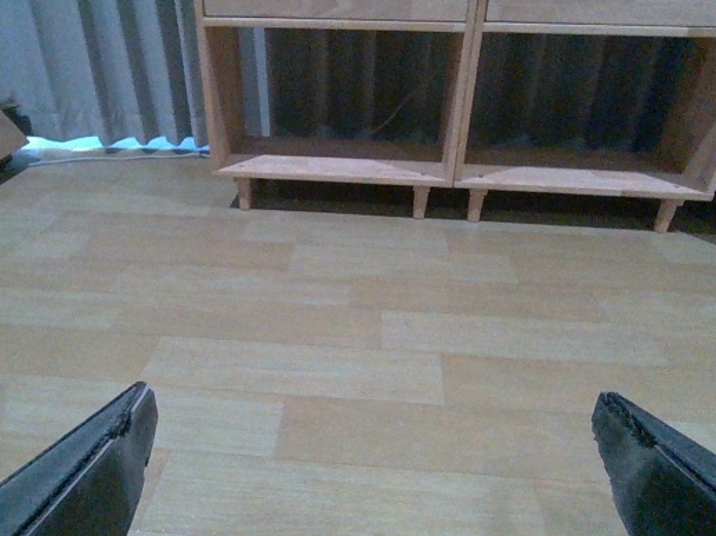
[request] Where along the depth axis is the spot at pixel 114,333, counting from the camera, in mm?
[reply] 937 mm
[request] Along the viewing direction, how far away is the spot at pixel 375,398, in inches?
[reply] 33 in
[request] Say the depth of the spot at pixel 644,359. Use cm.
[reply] 95 cm
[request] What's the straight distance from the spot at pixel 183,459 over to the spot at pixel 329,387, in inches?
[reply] 10 in
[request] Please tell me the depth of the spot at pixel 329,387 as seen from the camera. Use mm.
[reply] 852 mm
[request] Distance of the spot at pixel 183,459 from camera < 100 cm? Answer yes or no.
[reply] yes
